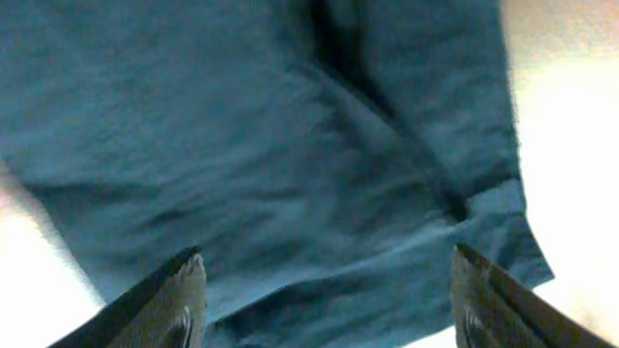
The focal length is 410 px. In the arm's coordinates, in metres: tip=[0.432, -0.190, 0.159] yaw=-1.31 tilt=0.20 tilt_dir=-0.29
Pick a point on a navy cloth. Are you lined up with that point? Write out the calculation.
Navy cloth: pixel (222, 54)
Where the gripper would land: (302, 103)
Offset right in the image: about -0.039 m
Offset up in the image: about 0.036 m
Image right, in the arm's axes = (cos(yaw), sin(yaw)) = (cos(-1.31), sin(-1.31)) = (0.258, -0.966)
Image up, in the arm's axes = (-sin(yaw), cos(yaw)) = (0.966, 0.258)
Move = offset right * image right + offset up * image up = -0.039 * (0.258, -0.966) + 0.036 * (0.966, 0.258) = (0.025, 0.047) m
Goal = tip + move = (0.432, -0.190) + (0.025, 0.047) = (0.457, -0.143) m
Distance to move = sqrt(0.025^2 + 0.047^2) = 0.053 m
Lined up (within 0.02 m)? 0.053 >= 0.02, so no
